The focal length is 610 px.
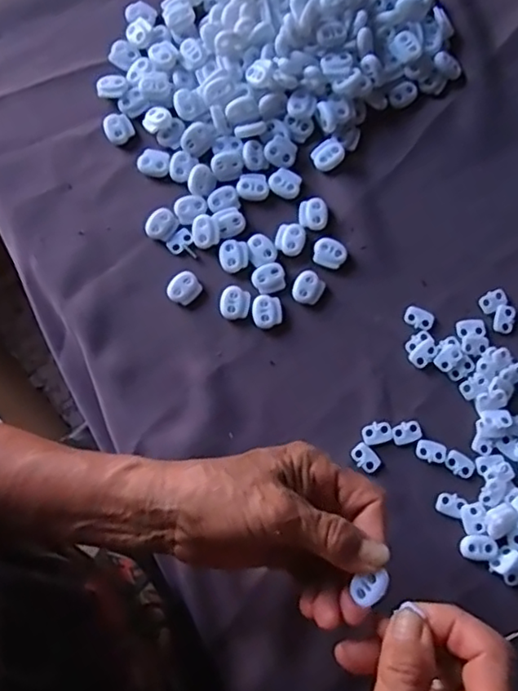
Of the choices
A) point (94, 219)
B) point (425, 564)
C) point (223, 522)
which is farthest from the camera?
point (94, 219)

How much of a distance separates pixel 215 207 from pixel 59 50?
0.565 ft

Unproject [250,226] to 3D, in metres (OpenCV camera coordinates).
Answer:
(-0.006, -0.080, 0.417)

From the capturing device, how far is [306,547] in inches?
10.75

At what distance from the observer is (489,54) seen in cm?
45.4

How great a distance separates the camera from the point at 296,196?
42.2 cm

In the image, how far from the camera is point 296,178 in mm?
424

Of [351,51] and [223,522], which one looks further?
[351,51]

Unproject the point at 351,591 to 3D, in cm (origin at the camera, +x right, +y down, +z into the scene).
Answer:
(4.3, 11.7, 28.3)

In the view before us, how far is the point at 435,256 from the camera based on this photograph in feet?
1.380

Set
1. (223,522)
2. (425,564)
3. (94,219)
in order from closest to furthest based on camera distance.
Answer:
(223,522), (425,564), (94,219)

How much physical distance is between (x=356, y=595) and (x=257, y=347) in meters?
0.172

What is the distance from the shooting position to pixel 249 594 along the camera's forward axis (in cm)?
36.8

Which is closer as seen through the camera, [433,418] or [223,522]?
[223,522]

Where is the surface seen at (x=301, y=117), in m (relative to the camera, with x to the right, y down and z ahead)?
(0.029, -0.157, 0.428)

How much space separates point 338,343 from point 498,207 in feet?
0.491

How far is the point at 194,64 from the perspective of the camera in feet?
1.422

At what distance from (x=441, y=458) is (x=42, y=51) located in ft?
1.319

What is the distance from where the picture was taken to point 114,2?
1.498ft

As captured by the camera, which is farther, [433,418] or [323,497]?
[433,418]

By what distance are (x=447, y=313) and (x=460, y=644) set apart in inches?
8.44

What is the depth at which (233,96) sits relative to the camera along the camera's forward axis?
427mm

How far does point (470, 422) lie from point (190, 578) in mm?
215
